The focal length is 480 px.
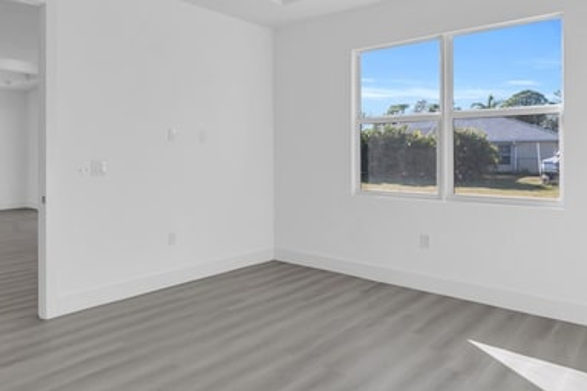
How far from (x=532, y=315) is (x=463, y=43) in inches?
90.7

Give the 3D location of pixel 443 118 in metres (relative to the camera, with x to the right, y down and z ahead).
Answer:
(1.34, -0.71, 4.50)

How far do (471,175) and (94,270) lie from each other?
3.34 meters

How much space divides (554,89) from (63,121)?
3.84m

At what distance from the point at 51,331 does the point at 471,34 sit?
13.6 feet

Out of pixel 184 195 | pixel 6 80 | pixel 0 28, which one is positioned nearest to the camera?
pixel 184 195

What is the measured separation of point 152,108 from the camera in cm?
419

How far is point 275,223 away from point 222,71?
6.14 feet

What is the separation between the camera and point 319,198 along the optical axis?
5.25m

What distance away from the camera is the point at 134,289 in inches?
161

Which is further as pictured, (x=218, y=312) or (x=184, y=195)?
(x=184, y=195)

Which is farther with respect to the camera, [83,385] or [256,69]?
[256,69]

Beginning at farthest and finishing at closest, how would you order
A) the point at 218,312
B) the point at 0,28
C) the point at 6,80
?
the point at 6,80 > the point at 0,28 > the point at 218,312

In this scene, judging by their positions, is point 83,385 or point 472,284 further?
point 472,284

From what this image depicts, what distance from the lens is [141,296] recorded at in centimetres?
410

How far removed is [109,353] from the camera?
2951 mm

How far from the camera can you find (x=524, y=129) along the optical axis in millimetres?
4138

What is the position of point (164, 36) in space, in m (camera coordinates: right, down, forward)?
(-1.21, -1.50, 4.24)

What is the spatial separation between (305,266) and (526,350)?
2438 millimetres

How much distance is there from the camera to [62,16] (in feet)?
11.2

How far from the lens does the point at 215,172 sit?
194 inches

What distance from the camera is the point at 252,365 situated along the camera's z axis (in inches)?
114

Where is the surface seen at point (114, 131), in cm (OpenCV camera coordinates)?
(-154, -55, 387)
